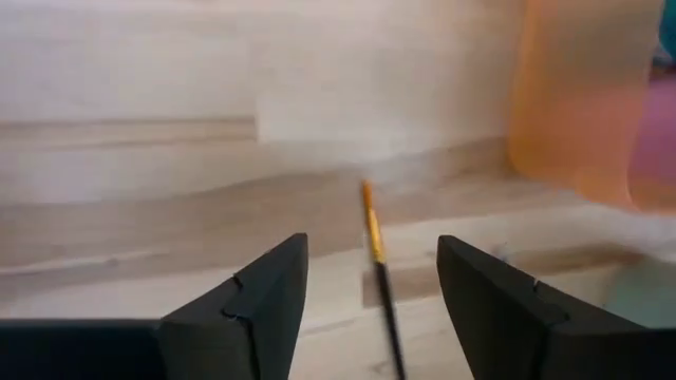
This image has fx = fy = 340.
Query: What's the distance from my viewpoint to the spot at pixel 400,44?
Result: 0.168 m
Query: What's the depth of the spot at pixel 134,192 in this frame?
Result: 0.145 m
Query: If I drew a straight line from the spot at pixel 453,273 to the spot at pixel 400,44, how long would it be?
Result: 0.123 m
Query: The spot at pixel 220,57 closer than 0.07 m to the lens?
Result: no
